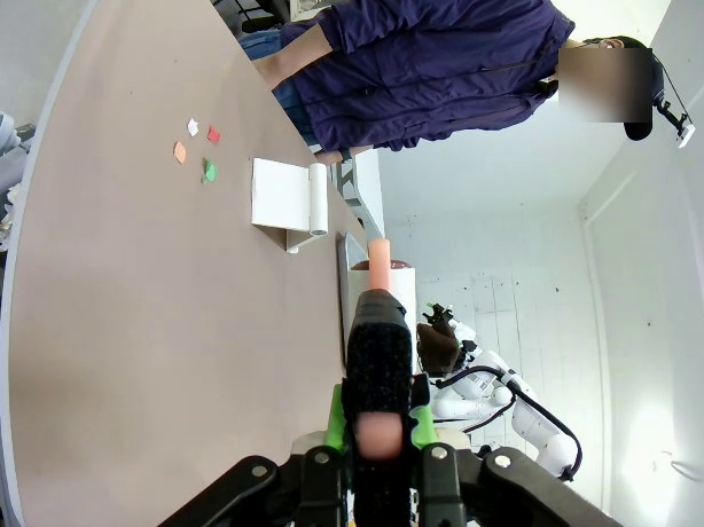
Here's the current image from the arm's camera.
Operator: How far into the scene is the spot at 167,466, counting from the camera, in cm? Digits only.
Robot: 31.2
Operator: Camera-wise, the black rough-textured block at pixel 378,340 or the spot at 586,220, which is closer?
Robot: black rough-textured block at pixel 378,340
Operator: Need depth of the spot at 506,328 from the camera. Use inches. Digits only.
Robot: 151.1
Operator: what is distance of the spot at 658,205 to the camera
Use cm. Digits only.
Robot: 237.6
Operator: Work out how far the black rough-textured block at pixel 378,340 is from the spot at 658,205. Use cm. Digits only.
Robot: 316.9
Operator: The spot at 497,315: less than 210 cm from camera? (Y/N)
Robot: N
